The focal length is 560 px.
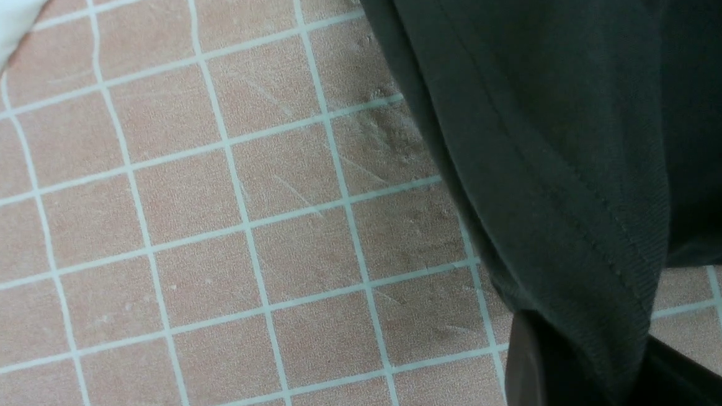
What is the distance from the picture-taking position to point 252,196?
257 mm

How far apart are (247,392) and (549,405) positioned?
0.20 metres

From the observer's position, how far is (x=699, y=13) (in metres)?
0.24

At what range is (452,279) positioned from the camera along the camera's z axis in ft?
0.82

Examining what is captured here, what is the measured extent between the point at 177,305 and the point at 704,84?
250 mm

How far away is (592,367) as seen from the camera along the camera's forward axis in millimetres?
96

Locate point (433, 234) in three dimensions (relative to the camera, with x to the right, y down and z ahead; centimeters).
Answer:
(3.2, 1.4, 25.0)

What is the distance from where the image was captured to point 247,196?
25.7cm

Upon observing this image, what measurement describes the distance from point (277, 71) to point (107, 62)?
81 millimetres

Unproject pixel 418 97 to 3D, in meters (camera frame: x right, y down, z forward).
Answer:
(0.025, -0.046, 0.244)

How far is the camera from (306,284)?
255 millimetres

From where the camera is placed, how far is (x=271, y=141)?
25.6cm

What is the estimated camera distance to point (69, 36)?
0.866 ft

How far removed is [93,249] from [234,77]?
10.5cm

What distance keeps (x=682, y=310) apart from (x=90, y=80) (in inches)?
11.14

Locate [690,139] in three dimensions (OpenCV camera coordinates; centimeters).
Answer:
(13.8, -2.6, 23.8)

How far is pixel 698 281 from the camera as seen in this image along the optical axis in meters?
0.24

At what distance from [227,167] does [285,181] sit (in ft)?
0.09
